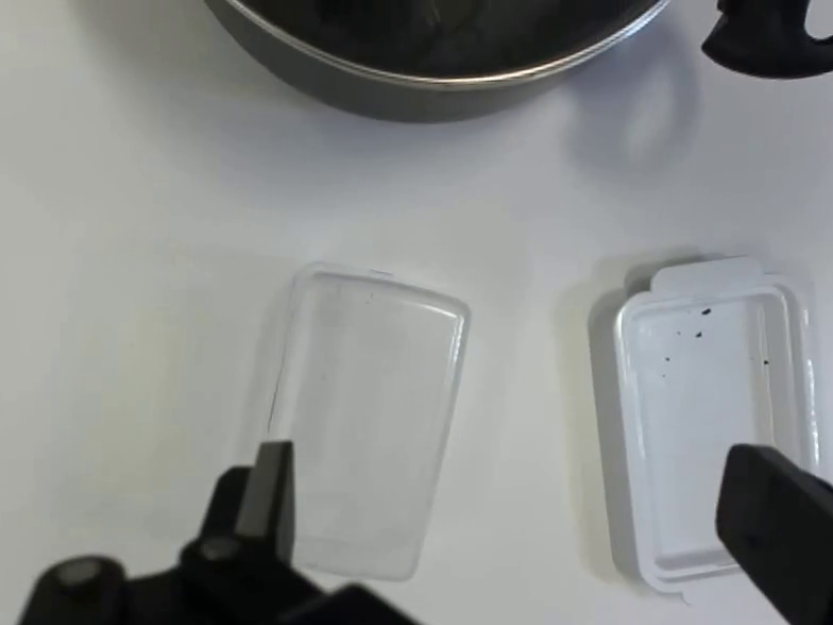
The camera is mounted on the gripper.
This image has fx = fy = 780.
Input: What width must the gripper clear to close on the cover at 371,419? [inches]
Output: 3.8 in.
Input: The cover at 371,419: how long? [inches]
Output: 6.4 in.
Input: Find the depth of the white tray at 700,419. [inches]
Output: 16.6 in.
